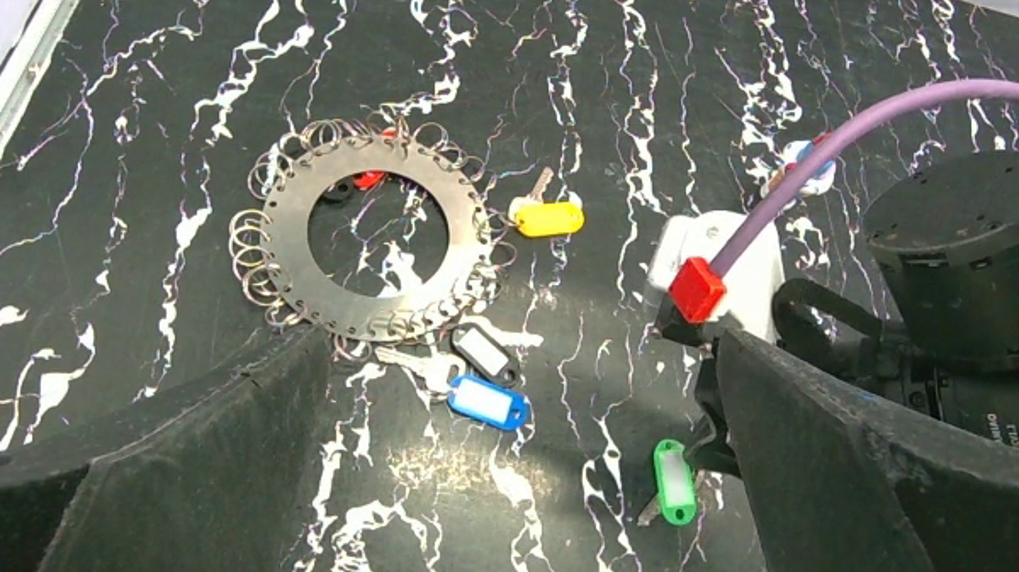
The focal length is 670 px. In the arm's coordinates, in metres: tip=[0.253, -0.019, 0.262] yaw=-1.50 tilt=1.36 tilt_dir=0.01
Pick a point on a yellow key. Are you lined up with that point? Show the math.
Yellow key: pixel (549, 219)
Where the gripper would land if lowered vertically: (410, 496)
Gap right in the picture ≈ 0.076 m
Gap up in the picture ≈ 0.177 m
Picture right, in the arm's axes = (cos(yaw), sin(yaw)) = (cos(-1.50), sin(-1.50)) = (0.071, -0.997)
Picture up, in the arm's axes = (-sin(yaw), cos(yaw)) = (0.997, 0.071)
Move = gap right * picture right + gap up * picture up = 0.076 * (0.071, -0.997) + 0.177 * (0.997, 0.071) = (0.182, -0.063) m
New position = tip + move = (0.253, -0.019) + (0.182, -0.063) = (0.435, -0.082) m
Distance to move = sqrt(0.182^2 + (-0.063)^2) = 0.193 m
Lined up (within 0.02 m)? 0.193 >= 0.02, so no
